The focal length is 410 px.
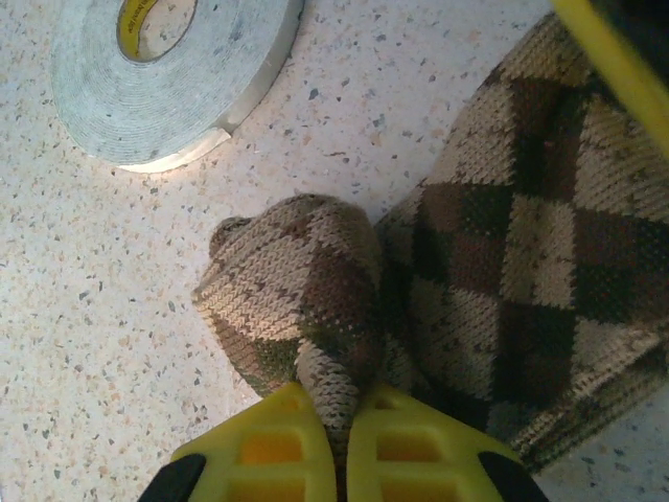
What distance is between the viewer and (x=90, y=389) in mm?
161

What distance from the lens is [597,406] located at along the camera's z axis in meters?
0.089

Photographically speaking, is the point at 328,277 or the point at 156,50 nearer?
the point at 328,277

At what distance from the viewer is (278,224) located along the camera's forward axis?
0.087 metres

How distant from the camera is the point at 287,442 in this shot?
71 mm

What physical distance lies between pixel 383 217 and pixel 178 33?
0.122 meters

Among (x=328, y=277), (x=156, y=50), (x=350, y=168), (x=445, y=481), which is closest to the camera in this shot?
(x=445, y=481)

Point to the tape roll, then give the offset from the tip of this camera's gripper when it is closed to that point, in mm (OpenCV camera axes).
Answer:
(157, 73), offset (-71, -105, 64)

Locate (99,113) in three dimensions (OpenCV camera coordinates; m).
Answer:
(-0.097, -0.058, 0.166)

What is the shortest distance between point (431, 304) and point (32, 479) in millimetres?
179

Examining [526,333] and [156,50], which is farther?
[156,50]

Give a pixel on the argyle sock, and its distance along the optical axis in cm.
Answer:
(502, 272), 9.4 cm

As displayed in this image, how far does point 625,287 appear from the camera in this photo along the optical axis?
87 mm

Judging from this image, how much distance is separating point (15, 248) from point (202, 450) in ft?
0.603

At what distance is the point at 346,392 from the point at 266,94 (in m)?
0.115

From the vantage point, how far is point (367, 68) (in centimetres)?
13.6

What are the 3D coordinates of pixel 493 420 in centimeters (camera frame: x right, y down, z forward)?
(3.7, 3.9, 9.5)

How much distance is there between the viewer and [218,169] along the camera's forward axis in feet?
0.502

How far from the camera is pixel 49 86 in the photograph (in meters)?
0.197
